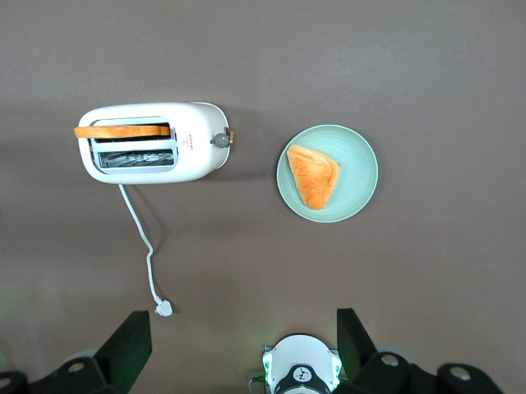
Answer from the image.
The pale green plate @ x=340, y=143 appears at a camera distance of 62.8 centimetres.
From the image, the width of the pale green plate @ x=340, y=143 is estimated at 19.9 centimetres.
